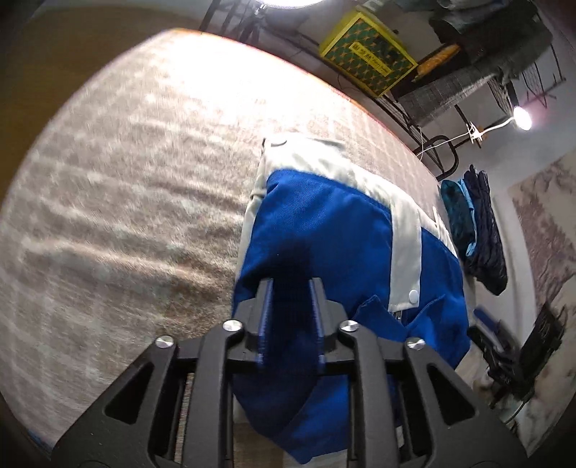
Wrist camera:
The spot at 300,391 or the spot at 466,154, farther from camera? the spot at 466,154
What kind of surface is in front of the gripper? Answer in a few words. A flat, greyish-brown streaked surface
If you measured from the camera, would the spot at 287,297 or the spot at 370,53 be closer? the spot at 287,297
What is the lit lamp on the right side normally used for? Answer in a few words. Lighting up the area
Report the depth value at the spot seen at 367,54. approx. 642 mm
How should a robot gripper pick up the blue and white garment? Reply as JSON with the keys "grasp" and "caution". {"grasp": "pinch a fold of the fabric between the fingers and lift slowly", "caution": "avoid pinching the surface underneath along with the cloth"}
